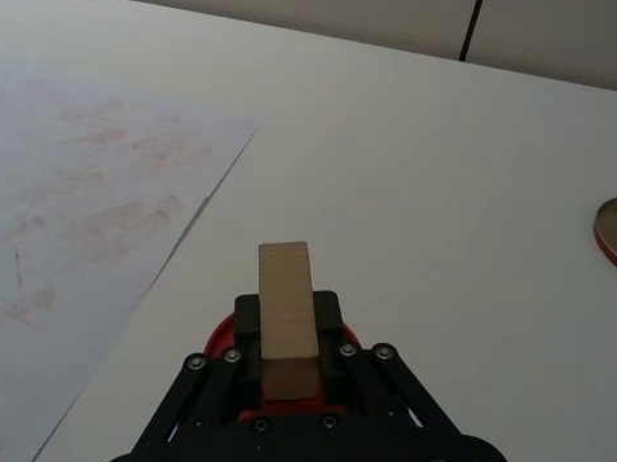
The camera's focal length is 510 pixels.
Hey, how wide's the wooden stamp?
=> 17 mm
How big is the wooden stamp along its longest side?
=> 53 mm
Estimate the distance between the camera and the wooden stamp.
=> 167 mm
